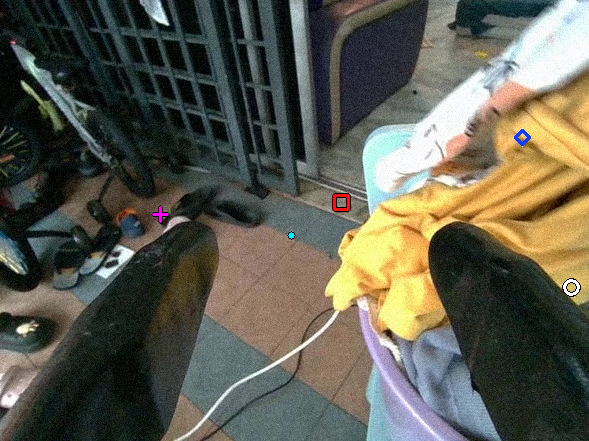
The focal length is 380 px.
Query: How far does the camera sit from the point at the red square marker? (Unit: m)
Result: 1.27 m.
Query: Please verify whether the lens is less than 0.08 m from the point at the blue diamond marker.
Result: No.
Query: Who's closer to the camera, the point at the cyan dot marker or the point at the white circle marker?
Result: The point at the white circle marker.
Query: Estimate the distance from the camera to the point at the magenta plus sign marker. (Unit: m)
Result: 1.33 m.
